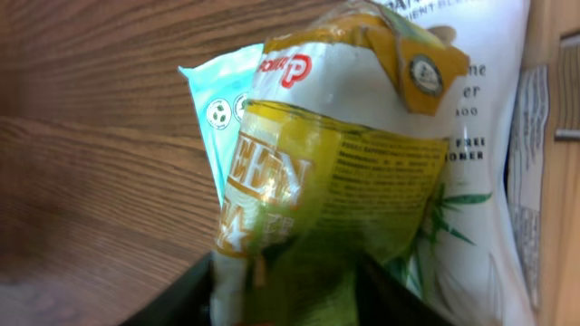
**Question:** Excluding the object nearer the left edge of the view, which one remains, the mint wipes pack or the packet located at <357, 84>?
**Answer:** the packet

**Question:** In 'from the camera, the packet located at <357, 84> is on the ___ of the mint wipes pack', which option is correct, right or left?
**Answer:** right

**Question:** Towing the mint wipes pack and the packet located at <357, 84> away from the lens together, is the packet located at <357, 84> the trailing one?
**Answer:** yes

